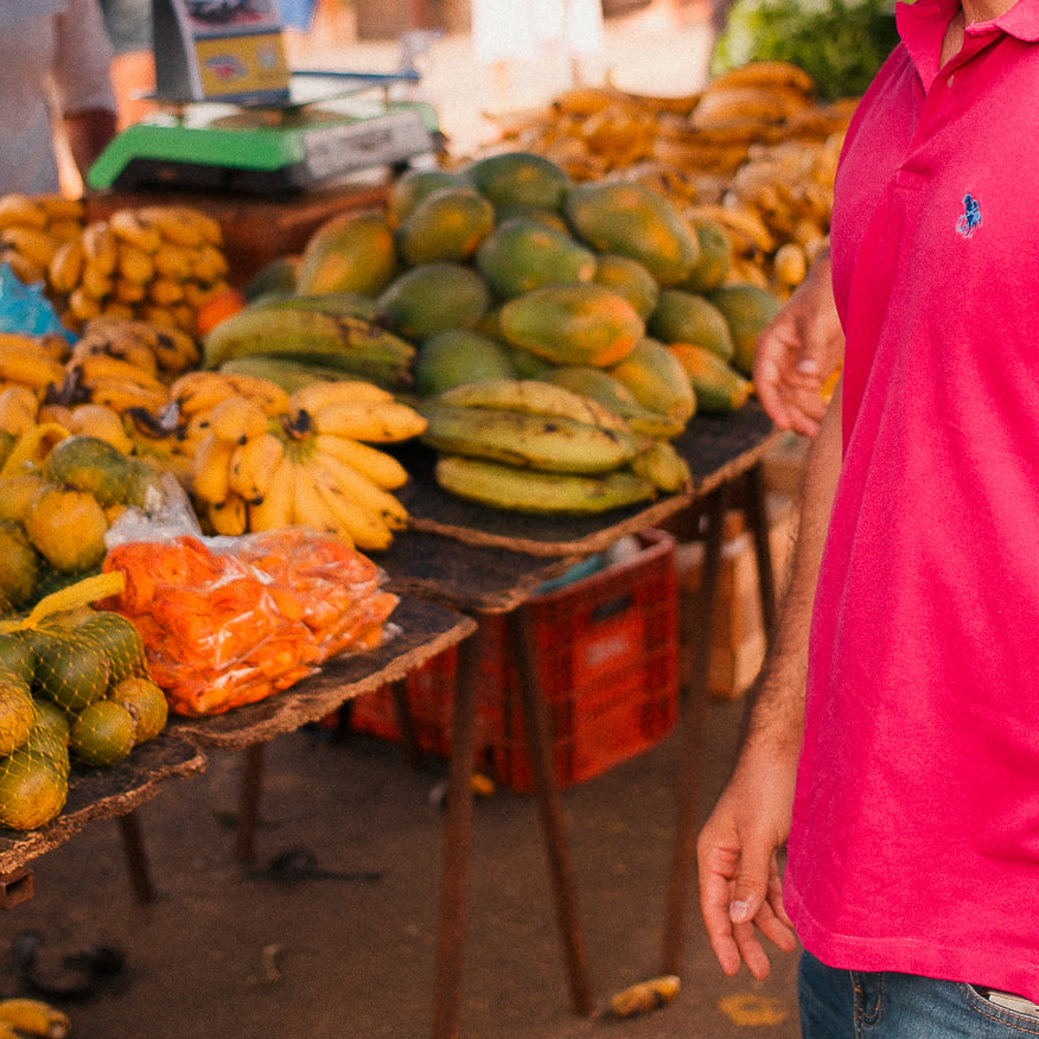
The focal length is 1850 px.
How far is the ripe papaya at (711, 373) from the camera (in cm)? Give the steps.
Edge pixels: (694, 345), (726, 412)
Physical size ≈ 14.7 cm
Apparent size = √((726 - 694)² + (412 - 345)²) = 74 px
Depth = focal length · physical size / apparent size = 1850 · 14.7 / 74 = 367.5 cm
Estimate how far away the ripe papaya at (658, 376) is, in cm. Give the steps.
Edge pixels: (629, 351), (692, 415)
Physical size ≈ 17.0 cm
Apparent size = √((692 - 629)² + (415 - 351)²) = 90 px
Depth = focal length · physical size / apparent size = 1850 · 17.0 / 90 = 349.4 cm
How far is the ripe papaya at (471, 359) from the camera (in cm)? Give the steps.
Edge pixels: (414, 371), (508, 350)
Physical size ≈ 18.1 cm
Apparent size = √((508 - 414)² + (371 - 350)²) = 96 px
Depth = focal length · physical size / apparent size = 1850 · 18.1 / 96 = 348.8 cm
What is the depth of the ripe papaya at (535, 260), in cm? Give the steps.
Edge pixels: (481, 276), (591, 251)
Physical size ≈ 22.1 cm
Apparent size = √((591 - 481)² + (276 - 251)²) = 113 px
Depth = focal length · physical size / apparent size = 1850 · 22.1 / 113 = 361.8 cm
